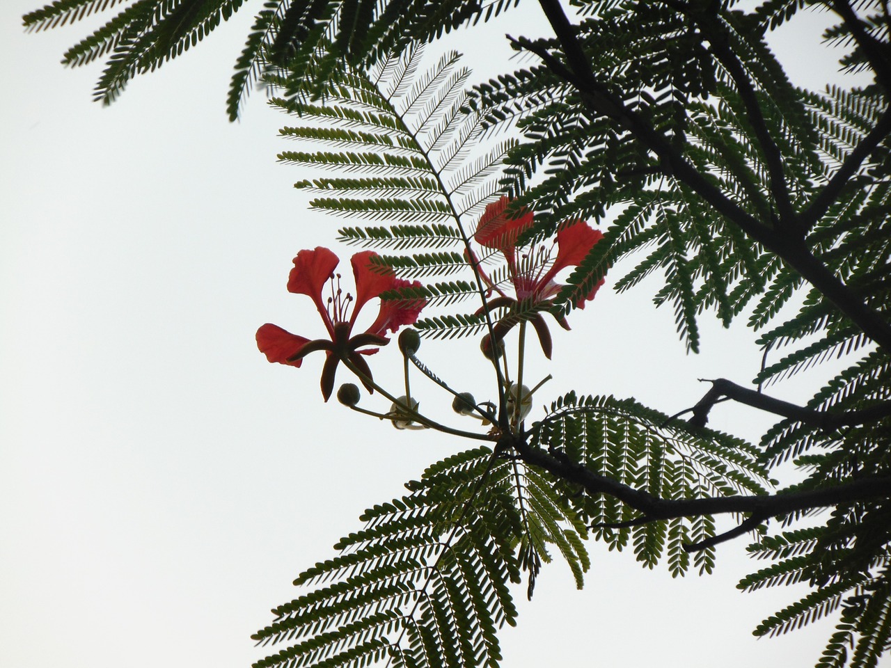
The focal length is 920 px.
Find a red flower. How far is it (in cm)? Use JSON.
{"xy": [339, 314], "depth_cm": 55.0}
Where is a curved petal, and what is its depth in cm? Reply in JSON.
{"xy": [314, 277], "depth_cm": 54.6}
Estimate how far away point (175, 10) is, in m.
0.405
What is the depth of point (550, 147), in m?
0.418
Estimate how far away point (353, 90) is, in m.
0.517
